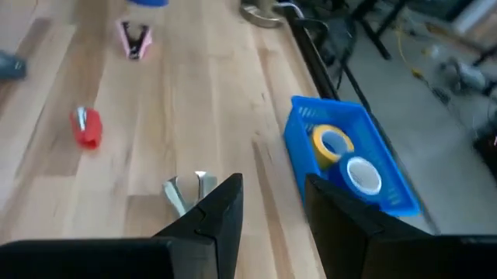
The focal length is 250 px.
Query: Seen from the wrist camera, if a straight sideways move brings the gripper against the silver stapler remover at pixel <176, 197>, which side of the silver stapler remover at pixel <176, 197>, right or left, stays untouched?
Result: left
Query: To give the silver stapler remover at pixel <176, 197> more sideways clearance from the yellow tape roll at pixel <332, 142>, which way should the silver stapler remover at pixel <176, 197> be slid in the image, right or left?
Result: left
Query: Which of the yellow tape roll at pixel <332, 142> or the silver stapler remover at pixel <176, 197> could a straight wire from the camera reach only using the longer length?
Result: the yellow tape roll
